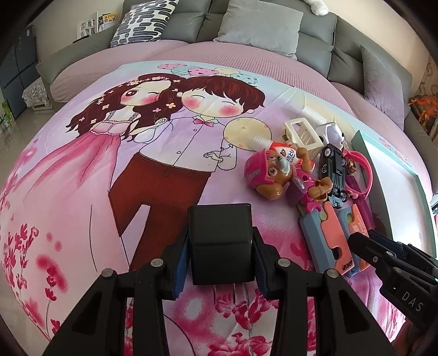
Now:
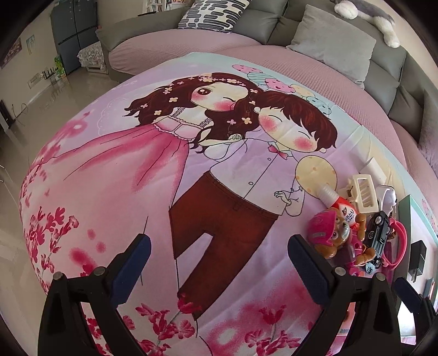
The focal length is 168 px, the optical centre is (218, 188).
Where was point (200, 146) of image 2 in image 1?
[130, 135]
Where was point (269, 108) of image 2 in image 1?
[192, 90]
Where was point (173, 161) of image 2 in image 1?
[108, 153]
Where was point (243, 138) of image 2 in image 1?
[168, 120]
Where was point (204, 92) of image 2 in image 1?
[131, 93]
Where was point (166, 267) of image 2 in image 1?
[113, 246]
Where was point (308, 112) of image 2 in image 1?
[232, 85]
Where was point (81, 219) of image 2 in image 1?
[40, 227]
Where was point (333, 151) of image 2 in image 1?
[261, 110]
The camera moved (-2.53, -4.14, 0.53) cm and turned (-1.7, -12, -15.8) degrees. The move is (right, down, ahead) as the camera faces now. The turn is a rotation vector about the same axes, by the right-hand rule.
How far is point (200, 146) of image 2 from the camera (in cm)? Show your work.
In image 1: (130, 135)
Lens distortion: too large to triangulate
Estimated depth: about 18.0 cm
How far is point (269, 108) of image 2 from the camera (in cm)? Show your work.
In image 1: (192, 90)
Lens distortion: too large to triangulate
Estimated depth: about 22.0 cm
